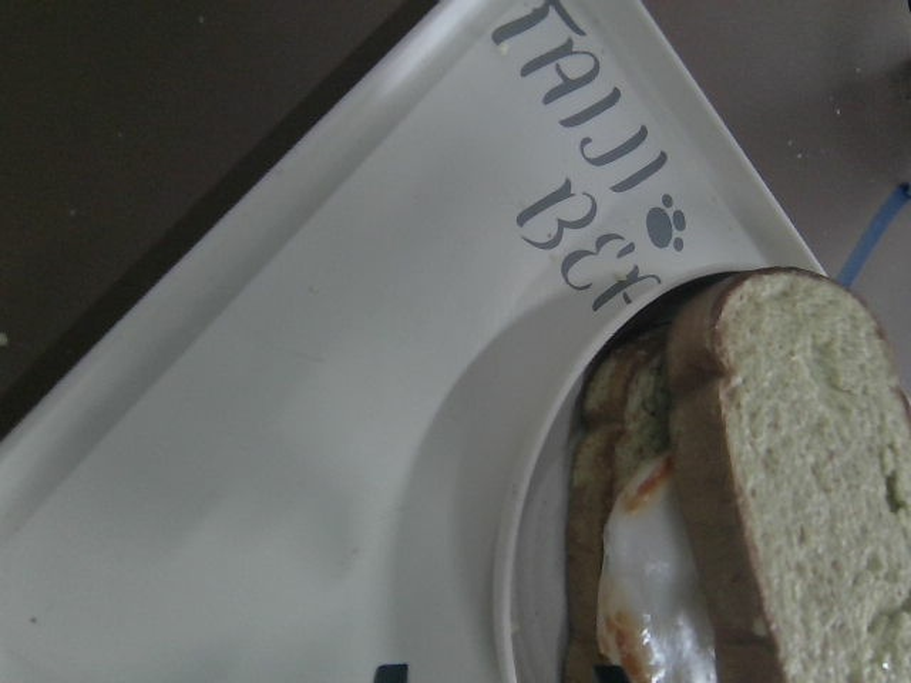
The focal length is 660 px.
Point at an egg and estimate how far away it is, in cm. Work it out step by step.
Pixel: (648, 584)
Opposite edges: (598, 591), (695, 567)
Size in pixels = √((695 - 598)² + (591 - 567)²) = 100 px
True size ≈ 2.8 cm
Distance = focal length × true size / size in pixels = 660 × 2.8 / 100 = 18.5 cm
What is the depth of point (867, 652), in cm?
18.7
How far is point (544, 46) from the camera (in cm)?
21.7
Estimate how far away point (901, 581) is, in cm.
20.3
